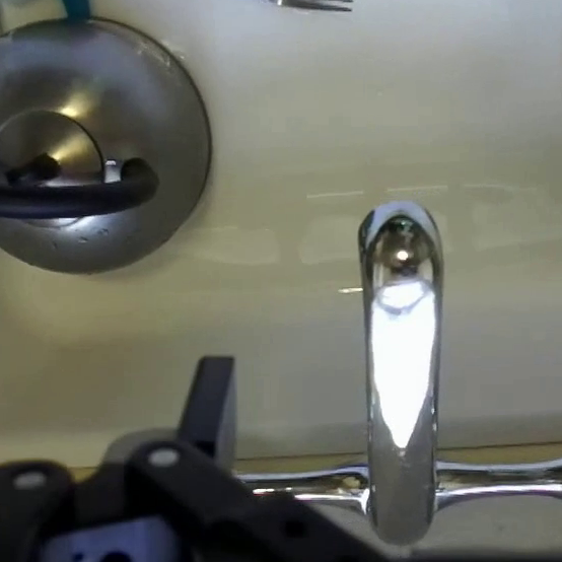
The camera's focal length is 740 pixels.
object width the spout @ (401, 259) (cm): 2.6
Euclidean distance the spout @ (401, 259) to the faucet @ (396, 487) (cm): 10.6
